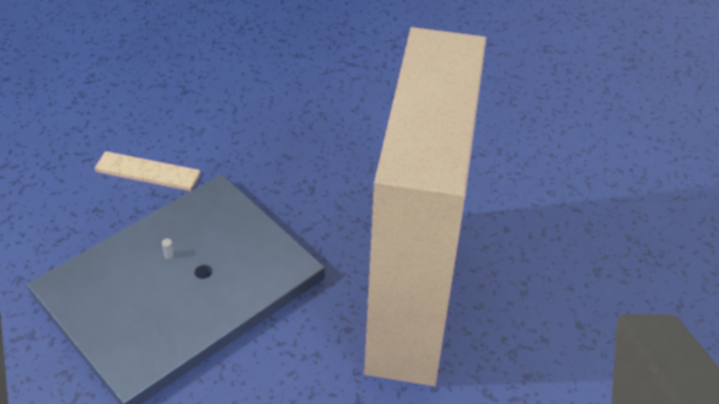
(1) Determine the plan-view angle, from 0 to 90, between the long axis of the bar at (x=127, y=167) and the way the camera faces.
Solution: 77°.
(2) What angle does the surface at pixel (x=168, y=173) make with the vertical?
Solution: 90°.
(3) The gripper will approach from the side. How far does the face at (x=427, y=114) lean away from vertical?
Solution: 90°.
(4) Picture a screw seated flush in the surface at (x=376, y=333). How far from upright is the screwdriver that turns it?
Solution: 90°.
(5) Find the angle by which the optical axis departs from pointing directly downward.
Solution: 43°.
